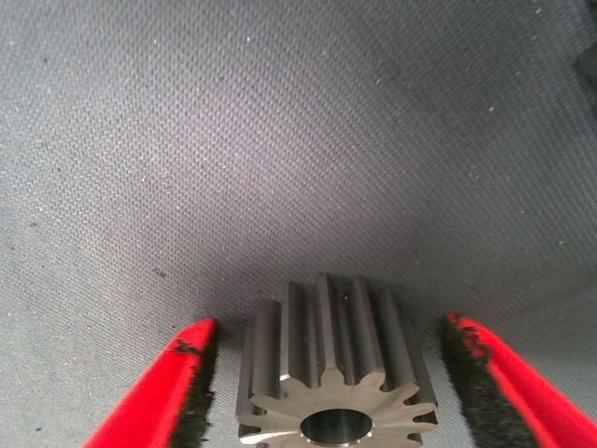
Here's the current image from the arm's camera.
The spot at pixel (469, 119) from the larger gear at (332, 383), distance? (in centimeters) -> That's roughly 5.4 centimeters.
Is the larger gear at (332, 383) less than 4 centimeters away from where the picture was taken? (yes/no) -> No.
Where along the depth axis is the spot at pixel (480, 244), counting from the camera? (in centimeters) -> About 8.2 centimeters from the camera.
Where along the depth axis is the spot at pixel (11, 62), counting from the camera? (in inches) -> It's 2.4 inches away.
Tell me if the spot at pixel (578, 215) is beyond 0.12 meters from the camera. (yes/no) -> No.
